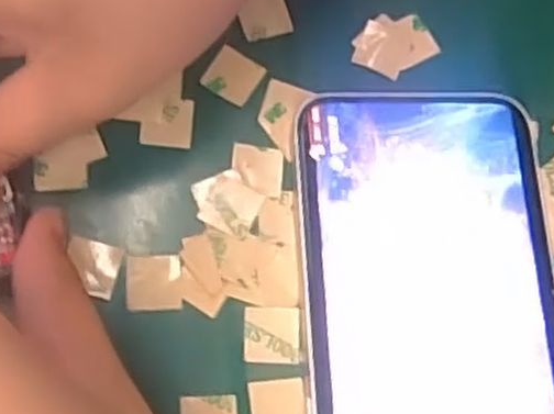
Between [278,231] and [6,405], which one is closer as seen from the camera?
[6,405]

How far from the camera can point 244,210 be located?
23.0cm

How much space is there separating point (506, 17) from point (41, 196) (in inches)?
6.17

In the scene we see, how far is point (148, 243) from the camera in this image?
0.225 metres

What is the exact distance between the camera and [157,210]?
22.8 centimetres

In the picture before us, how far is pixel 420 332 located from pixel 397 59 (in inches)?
3.27

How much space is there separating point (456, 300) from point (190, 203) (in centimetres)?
7.9

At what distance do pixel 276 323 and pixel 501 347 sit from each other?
61 millimetres

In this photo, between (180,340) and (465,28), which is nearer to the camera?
(180,340)

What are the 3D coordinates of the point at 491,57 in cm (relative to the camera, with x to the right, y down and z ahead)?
(6.7, -4.7, 25.7)

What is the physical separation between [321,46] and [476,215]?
68 mm

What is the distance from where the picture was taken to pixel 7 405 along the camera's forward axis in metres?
0.136

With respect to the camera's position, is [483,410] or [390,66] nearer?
[483,410]

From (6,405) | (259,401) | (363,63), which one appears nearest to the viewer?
(6,405)

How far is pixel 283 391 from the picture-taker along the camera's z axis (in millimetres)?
222

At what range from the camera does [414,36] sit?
253 millimetres

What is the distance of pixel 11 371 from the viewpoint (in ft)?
0.456

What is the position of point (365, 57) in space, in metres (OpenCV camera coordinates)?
(0.027, -0.046, 0.248)

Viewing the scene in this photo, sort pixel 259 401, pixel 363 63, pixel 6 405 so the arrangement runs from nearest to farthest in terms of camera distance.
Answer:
pixel 6 405 < pixel 259 401 < pixel 363 63

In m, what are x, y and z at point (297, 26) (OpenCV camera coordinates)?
(0.006, -0.056, 0.248)

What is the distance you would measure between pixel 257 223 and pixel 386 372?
0.174 feet

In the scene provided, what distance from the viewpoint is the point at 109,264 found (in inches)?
8.69

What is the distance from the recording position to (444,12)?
25.8 centimetres
